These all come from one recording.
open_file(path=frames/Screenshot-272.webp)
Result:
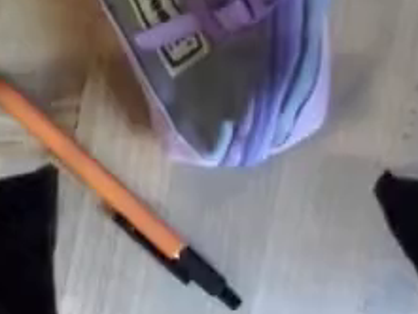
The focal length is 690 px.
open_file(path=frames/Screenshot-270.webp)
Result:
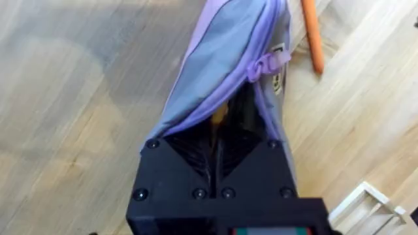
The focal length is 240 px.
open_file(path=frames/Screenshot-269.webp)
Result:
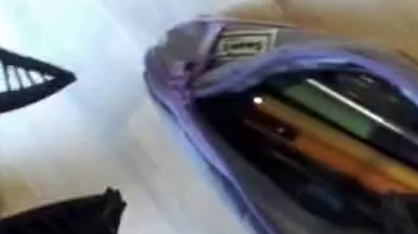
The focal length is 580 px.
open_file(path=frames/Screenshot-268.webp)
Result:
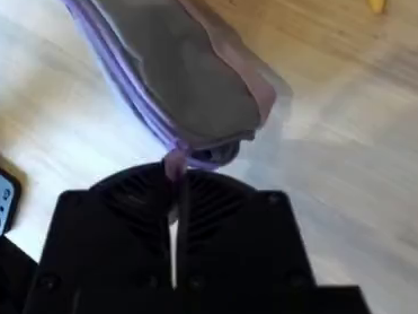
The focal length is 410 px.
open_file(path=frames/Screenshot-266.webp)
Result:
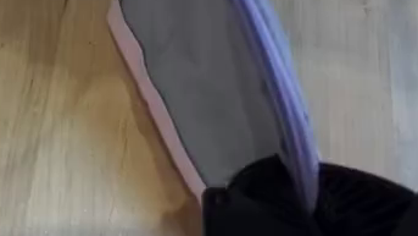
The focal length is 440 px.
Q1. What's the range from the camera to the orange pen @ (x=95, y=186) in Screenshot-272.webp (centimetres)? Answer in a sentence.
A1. The range from the camera to the orange pen @ (x=95, y=186) in Screenshot-272.webp is 30.3 centimeters.

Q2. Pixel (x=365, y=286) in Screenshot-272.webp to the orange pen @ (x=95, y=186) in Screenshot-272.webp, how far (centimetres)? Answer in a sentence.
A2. The real-world distance between pixel (x=365, y=286) in Screenshot-272.webp and the orange pen @ (x=95, y=186) in Screenshot-272.webp is approximately 12.5 centimeters.

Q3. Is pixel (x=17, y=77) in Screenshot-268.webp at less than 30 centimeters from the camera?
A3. Nope

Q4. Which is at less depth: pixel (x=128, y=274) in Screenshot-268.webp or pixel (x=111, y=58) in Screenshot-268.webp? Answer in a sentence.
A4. Out of pixel (x=128, y=274) in Screenshot-268.webp and pixel (x=111, y=58) in Screenshot-268.webp, closest to the camera is pixel (x=128, y=274) in Screenshot-268.webp.

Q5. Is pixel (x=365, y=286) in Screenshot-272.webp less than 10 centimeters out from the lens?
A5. Nope

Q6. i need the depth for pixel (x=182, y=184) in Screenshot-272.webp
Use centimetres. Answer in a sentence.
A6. Seen from the camera, pixel (x=182, y=184) in Screenshot-272.webp lies at a depth of 31.3 centimeters.

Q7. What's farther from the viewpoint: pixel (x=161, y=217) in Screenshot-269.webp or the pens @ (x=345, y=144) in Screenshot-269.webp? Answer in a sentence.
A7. From the camera's viewpoint, the farther of pixel (x=161, y=217) in Screenshot-269.webp and the pens @ (x=345, y=144) in Screenshot-269.webp is pixel (x=161, y=217) in Screenshot-269.webp.

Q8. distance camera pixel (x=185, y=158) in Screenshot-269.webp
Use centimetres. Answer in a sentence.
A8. Measured from the camera, pixel (x=185, y=158) in Screenshot-269.webp is 40.1 centimeters away.

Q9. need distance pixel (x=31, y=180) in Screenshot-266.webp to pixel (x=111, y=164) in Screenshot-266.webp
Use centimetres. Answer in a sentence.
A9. distance from pixel (x=31, y=180) in Screenshot-266.webp to pixel (x=111, y=164) in Screenshot-266.webp is roughly 4.7 centimeters

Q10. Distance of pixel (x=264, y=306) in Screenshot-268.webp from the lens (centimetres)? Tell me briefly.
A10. The depth of pixel (x=264, y=306) in Screenshot-268.webp is 10.8 centimeters.

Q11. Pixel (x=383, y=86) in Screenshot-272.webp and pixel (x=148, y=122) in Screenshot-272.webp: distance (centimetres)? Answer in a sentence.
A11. The straight-line distance between pixel (x=383, y=86) in Screenshot-272.webp and pixel (x=148, y=122) in Screenshot-272.webp is 10.0 centimeters.

